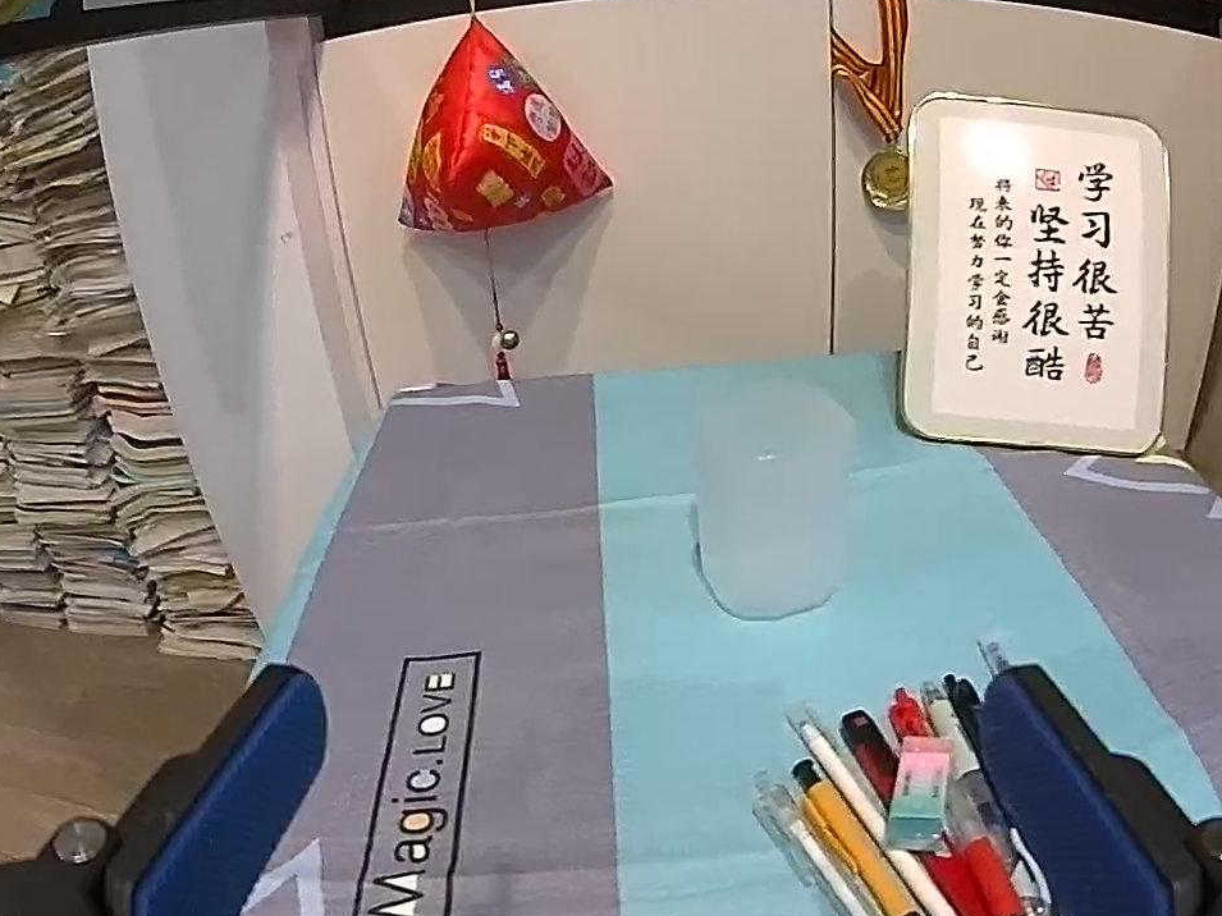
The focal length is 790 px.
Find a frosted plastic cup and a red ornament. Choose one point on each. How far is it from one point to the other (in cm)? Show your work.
Frosted plastic cup: pixel (769, 493), depth ≈ 34.2 cm
Red ornament: pixel (499, 157), depth ≈ 61.0 cm
Offset in the image plane ≈ 31.8 cm
Depth offset = 61.0 - 34.2 = 26.8 cm
Straight-line distance = √(offset in the image plane² + depth offset²) = √(31.8² + 26.8²) = 41.6 cm
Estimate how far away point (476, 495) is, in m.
0.489
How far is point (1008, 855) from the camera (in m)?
0.243
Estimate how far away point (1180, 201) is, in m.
0.764
